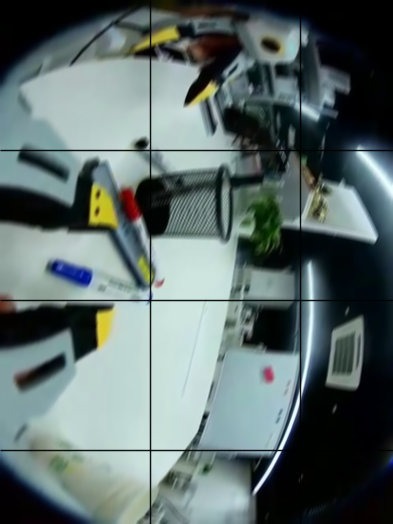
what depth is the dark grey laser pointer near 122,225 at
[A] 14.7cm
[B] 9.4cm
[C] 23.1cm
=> A
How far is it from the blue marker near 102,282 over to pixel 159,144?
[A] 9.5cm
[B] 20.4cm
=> B
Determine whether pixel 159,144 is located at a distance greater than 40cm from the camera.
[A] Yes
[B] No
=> B
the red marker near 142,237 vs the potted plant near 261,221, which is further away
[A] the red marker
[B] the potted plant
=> B
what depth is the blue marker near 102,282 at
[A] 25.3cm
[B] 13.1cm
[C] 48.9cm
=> B
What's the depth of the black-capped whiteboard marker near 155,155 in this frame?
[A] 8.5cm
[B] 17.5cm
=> B
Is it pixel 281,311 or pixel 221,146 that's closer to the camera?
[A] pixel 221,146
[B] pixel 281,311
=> A
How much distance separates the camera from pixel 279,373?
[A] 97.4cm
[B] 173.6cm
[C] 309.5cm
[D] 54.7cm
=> A
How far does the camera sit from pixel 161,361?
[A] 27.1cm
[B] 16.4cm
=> A
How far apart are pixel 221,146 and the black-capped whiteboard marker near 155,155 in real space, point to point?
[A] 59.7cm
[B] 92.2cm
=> A
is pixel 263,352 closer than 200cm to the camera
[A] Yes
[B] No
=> A
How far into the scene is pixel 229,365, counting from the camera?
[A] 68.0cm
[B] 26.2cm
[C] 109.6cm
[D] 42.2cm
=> C
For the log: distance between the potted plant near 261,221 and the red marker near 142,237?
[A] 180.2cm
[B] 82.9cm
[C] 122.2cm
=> B
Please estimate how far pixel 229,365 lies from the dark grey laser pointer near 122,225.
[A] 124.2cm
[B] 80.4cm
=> A
